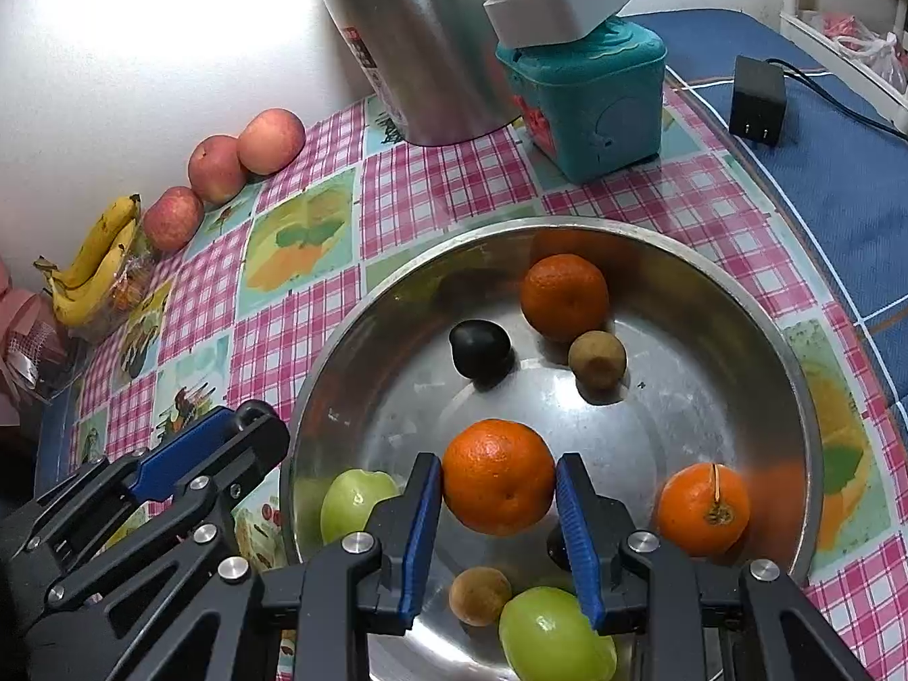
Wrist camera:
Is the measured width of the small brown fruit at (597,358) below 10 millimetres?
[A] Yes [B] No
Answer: [B] No
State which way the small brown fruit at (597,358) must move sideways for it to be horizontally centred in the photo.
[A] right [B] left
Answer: [B] left
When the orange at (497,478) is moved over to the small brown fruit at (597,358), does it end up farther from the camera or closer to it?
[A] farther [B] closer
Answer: [A] farther
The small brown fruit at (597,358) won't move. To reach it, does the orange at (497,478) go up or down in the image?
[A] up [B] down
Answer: [A] up
